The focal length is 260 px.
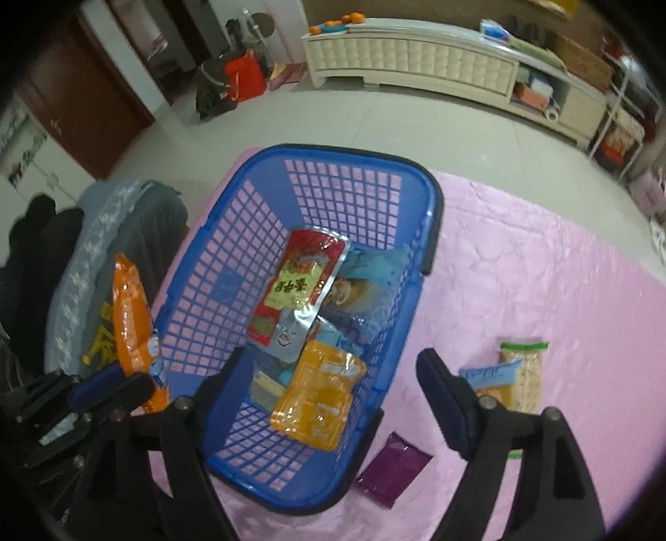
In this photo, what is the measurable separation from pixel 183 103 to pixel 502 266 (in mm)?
2757

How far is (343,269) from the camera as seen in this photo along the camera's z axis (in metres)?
0.237

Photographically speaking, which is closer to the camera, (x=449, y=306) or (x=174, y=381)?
(x=174, y=381)

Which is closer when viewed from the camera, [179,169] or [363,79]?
[363,79]

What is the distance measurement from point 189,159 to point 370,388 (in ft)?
5.171

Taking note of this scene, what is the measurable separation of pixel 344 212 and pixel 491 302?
18.5 cm

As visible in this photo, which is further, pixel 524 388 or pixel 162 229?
pixel 162 229

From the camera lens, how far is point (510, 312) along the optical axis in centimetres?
23.0

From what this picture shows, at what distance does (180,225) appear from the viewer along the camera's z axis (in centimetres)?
58.4

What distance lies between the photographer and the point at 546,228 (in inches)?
9.87

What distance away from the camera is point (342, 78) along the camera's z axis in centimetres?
117.7

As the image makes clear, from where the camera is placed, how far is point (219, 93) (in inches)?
45.07

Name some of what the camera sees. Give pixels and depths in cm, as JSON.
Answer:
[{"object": "pink tablecloth", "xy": [541, 266], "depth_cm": 23.7}, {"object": "yellow-orange pouch", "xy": [319, 389], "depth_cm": 20.1}, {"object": "blue basket", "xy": [200, 266], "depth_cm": 19.5}, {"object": "red packet", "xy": [298, 287], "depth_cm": 24.0}, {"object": "light blue packet", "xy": [366, 275], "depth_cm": 22.1}, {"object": "purple packet", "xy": [393, 468], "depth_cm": 19.5}]

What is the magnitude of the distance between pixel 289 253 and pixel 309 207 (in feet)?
0.177

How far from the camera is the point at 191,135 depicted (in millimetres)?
1300

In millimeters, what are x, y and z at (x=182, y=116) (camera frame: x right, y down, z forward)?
(-1264, -1419, 1497)

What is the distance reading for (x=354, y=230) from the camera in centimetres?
26.1

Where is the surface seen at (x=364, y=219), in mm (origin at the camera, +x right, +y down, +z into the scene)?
(30, -64, 238)
